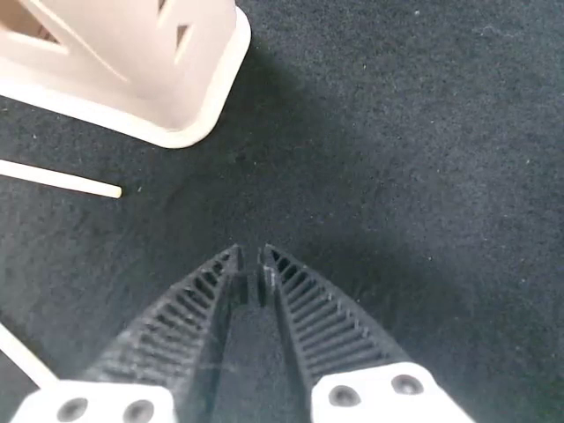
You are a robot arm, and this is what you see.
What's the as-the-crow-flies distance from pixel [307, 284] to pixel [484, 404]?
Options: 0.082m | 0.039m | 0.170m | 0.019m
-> 0.082m
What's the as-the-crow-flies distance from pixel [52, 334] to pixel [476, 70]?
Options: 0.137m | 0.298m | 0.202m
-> 0.202m
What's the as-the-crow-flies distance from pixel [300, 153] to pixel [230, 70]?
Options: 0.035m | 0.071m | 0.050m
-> 0.050m
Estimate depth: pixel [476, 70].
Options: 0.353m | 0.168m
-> 0.168m
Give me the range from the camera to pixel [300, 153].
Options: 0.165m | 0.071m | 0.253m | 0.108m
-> 0.165m
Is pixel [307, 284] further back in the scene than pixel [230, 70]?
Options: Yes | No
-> No
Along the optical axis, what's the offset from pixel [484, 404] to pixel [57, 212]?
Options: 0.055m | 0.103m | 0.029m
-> 0.029m
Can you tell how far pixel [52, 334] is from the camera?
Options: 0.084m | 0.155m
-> 0.155m
